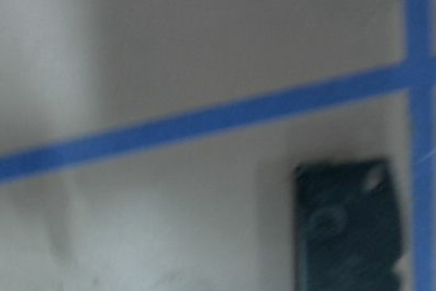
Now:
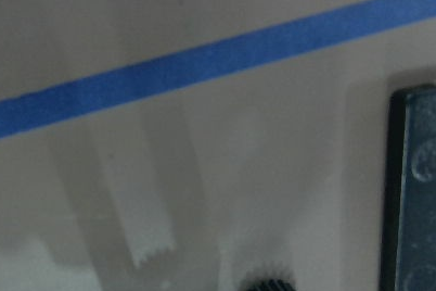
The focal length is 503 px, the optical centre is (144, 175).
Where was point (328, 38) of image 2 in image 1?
[236, 123]
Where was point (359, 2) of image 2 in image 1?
[261, 97]
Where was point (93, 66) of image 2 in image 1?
[52, 138]
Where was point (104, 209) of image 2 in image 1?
[61, 243]
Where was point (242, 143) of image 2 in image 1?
[169, 200]
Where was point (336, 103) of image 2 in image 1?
[247, 173]
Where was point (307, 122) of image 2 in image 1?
[223, 186]
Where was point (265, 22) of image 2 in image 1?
[183, 110]
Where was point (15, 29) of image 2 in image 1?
out of view
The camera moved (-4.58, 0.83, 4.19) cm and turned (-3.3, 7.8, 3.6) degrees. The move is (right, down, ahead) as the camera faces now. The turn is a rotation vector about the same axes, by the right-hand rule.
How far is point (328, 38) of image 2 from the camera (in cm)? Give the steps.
Match in image 1: (236, 123)
Lens distortion: small
Without the rotation = (236, 123) rotated by (3.3, -7.8, -3.6) degrees = (163, 91)
Shift in x = 163 - 328 = -165 px
Pixels from centre = 163 - 144 = 19 px
Depth = (focal length * move right - pixels from centre * move ahead) / shift = (503 * (-4.58) - 19 * 4.19) / (-165) = (-2303.74 - 79.61) / (-165) = -2383.35 / (-165) = 14.4 cm
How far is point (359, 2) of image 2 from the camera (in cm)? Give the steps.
Match in image 1: (261, 97)
Lens distortion: small
Without the rotation = (261, 97) rotated by (3.3, -7.8, -3.6) degrees = (186, 64)
Shift in x = 186 - 359 = -173 px
Pixels from centre = 186 - 144 = 42 px
Depth = (focal length * move right - pixels from centre * move ahead) / shift = (503 * (-4.58) - 42 * 4.19) / (-173) = (-2303.74 - 175.98) / (-173) = -2479.72 / (-173) = 14.3 cm
